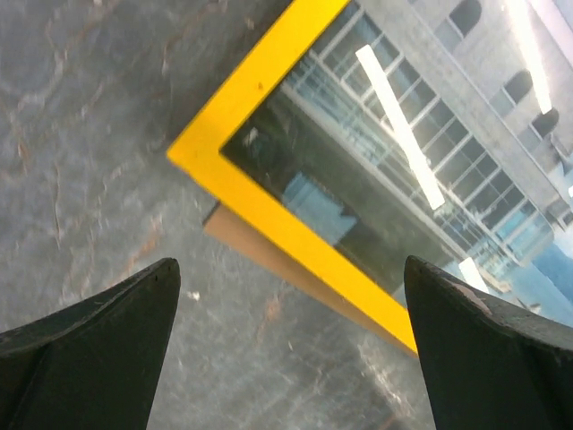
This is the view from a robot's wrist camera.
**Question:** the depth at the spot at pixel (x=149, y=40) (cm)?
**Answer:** 21.2 cm.

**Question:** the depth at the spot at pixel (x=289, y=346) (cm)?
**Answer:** 30.1 cm.

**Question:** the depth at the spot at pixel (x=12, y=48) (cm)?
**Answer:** 20.5 cm.

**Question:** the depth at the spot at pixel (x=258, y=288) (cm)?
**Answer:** 27.8 cm.

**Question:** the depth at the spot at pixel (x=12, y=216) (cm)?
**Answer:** 23.6 cm.

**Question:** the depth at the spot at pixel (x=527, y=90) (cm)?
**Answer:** 24.4 cm.

